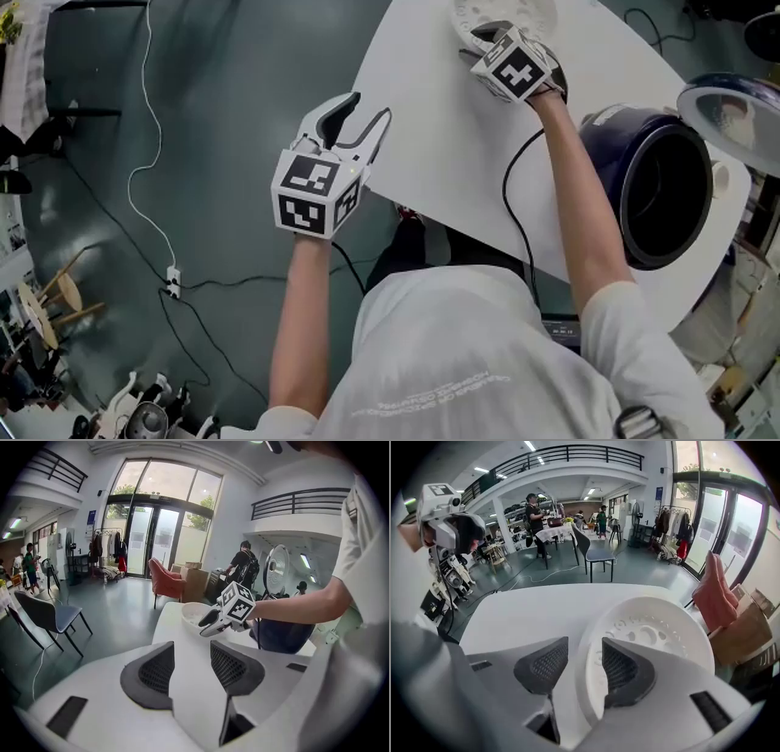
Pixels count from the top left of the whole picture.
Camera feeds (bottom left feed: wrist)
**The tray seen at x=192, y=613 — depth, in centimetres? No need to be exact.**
47 cm

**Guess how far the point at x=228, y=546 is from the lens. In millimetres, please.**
2698 mm

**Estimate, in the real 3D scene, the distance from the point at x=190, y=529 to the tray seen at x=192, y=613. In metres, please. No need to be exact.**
3.01 m

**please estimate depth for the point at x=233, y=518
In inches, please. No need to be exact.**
91 in

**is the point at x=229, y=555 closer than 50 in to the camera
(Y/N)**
N

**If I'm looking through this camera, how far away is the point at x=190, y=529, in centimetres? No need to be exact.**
253 cm

